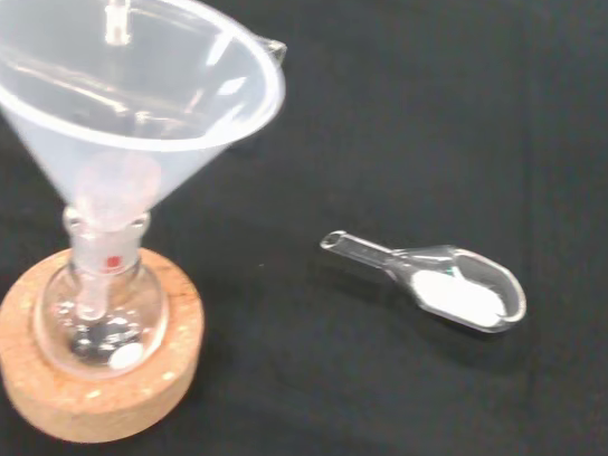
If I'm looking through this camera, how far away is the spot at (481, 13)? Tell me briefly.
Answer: Close to 21.7 inches.
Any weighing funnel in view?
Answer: Yes
